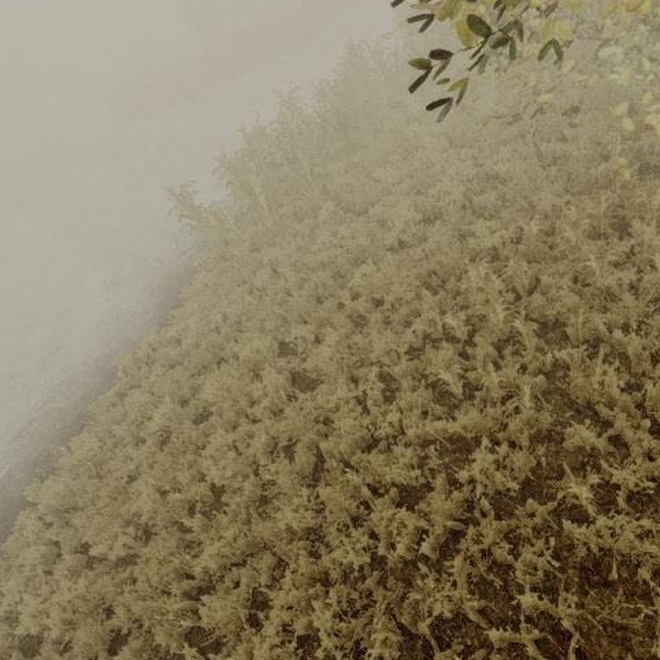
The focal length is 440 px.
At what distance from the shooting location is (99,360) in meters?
11.7

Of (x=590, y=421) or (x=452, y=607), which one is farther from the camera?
(x=590, y=421)

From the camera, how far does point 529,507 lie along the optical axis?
189 inches

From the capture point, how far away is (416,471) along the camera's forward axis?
17.1 ft

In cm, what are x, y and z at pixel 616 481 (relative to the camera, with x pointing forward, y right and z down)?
(439, 283, 147)

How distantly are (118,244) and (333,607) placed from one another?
52.7 ft

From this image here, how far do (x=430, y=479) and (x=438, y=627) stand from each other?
1392 mm

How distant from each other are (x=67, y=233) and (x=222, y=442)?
19853mm

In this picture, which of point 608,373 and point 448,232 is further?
point 448,232

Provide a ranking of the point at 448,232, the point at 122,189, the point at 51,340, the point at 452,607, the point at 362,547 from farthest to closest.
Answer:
the point at 122,189 → the point at 51,340 → the point at 448,232 → the point at 362,547 → the point at 452,607

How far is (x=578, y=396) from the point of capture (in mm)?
5289

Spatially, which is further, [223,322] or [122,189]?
[122,189]

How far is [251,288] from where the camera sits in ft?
33.8

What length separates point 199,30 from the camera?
2942 centimetres

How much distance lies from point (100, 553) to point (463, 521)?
18.6 feet

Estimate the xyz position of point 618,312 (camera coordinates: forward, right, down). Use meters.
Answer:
(5.40, 3.62, -0.23)

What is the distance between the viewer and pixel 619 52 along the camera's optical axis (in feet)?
15.4

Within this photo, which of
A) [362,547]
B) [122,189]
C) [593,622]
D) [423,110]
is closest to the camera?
[593,622]

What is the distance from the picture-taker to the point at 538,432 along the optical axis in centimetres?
532

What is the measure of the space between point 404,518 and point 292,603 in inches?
60.9

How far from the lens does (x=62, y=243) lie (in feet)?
69.6

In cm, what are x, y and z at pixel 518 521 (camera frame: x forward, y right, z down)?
(490, 204, 204)
